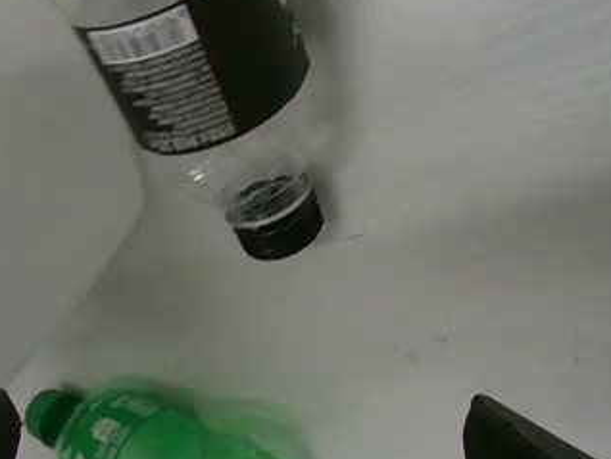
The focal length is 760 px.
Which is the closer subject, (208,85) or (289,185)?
(208,85)

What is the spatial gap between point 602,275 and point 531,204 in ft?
0.11

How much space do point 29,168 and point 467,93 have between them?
0.14m

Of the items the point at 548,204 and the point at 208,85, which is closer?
the point at 208,85

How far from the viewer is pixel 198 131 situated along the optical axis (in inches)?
8.53

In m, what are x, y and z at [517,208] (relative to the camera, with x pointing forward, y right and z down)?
(0.252, 0.069, -0.006)

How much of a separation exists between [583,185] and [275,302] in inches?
5.19

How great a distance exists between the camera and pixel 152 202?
1.041 feet

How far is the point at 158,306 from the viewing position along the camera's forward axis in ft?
1.14

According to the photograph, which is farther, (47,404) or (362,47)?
(47,404)

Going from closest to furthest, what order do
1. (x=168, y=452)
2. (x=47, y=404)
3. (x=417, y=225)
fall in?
(x=417, y=225) → (x=168, y=452) → (x=47, y=404)

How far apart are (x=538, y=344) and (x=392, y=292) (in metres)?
0.06

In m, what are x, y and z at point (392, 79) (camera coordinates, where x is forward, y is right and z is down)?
(0.249, 0.028, -0.047)

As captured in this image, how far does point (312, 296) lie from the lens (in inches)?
12.04

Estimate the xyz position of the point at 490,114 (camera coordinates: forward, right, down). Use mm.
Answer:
(241, 57, -35)

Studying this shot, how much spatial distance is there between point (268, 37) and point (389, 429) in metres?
0.18

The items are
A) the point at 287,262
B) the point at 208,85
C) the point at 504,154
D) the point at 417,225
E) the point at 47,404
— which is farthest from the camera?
the point at 47,404

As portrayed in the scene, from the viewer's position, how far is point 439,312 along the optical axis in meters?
0.28

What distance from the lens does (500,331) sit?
276mm

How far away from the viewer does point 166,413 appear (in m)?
0.35

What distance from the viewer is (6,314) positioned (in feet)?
0.81

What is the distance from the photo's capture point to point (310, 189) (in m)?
0.27

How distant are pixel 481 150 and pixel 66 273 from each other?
0.502ft
